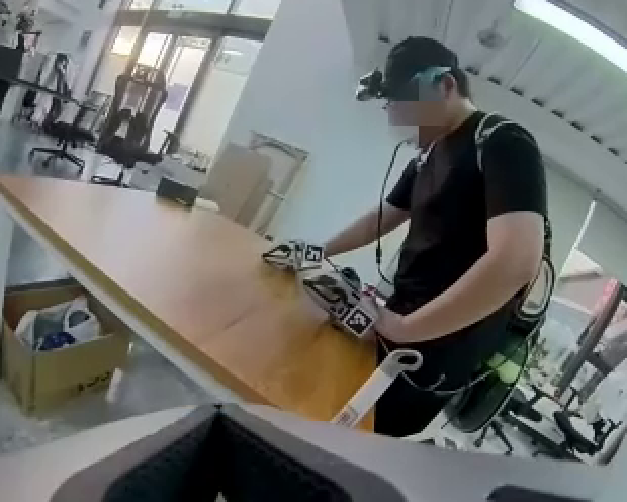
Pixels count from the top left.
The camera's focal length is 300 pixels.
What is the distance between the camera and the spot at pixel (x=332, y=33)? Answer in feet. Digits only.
10.4

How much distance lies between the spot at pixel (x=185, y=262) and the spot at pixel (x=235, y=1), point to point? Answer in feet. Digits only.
15.6

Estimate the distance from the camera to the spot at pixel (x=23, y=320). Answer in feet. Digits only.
2.3

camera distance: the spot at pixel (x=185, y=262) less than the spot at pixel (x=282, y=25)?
yes

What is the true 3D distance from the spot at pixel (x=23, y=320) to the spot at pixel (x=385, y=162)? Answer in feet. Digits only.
10.7

